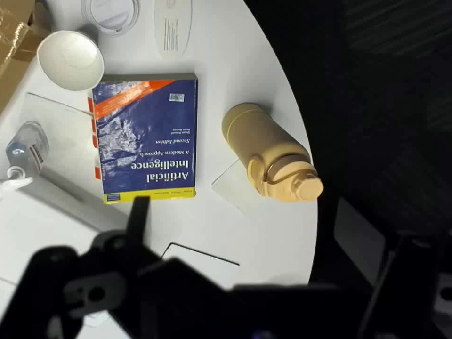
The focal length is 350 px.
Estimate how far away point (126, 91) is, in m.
0.59
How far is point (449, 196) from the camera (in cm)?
185.1
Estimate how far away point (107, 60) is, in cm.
60.5
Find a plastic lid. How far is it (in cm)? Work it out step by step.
Position in the image: (112, 14)
Edge pixels: (85, 17), (137, 17)
Size in pixels = 137 − 85 = 52 px
True size ≈ 8.4 cm
Depth = focal length × true size ÷ size in pixels = 350 × 8.4 ÷ 52 = 56.5 cm
